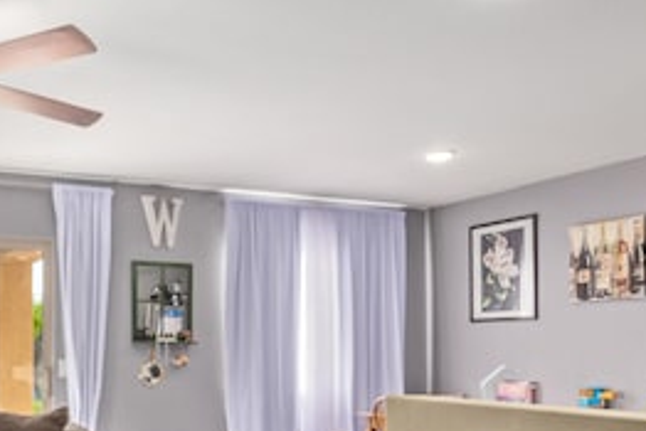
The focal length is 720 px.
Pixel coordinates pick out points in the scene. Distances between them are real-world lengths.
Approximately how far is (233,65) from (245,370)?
9.54 feet

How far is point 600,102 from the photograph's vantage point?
13.1ft

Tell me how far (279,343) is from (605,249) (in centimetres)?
224

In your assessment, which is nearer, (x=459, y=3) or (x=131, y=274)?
(x=459, y=3)

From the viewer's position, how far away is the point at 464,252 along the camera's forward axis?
629 centimetres

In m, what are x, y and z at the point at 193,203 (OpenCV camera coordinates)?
(-0.99, -0.09, 5.48)

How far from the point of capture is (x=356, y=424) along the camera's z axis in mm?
5862

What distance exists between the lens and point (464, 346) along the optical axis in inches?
244

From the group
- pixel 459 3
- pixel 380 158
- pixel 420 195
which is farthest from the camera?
pixel 420 195

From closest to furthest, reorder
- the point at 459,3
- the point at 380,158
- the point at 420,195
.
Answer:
the point at 459,3 < the point at 380,158 < the point at 420,195

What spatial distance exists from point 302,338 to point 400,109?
2.45m

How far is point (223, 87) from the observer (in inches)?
132

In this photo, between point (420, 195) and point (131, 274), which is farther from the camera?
point (420, 195)

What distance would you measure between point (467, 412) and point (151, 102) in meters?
1.99

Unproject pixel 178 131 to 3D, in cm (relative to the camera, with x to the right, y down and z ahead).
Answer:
(-80, -46, 401)

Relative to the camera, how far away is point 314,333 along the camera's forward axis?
580cm

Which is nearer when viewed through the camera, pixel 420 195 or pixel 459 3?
pixel 459 3

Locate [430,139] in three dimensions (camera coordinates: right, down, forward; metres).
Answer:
(0.55, -0.40, 4.44)

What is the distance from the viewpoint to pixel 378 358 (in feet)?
19.9

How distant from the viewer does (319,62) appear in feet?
10.4

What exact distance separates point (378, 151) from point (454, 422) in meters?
2.27

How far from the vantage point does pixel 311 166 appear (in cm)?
497

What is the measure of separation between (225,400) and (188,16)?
3404 millimetres
